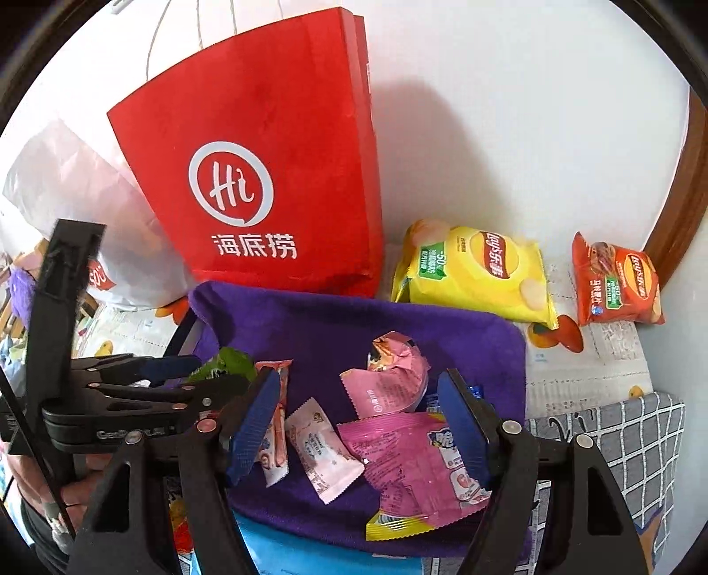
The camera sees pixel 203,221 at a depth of 222 millimetres.
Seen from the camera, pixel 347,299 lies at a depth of 257 millimetres.
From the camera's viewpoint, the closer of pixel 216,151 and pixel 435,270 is pixel 216,151.
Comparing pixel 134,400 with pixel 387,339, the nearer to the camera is pixel 134,400.
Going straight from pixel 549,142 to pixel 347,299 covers 292 millimetres.
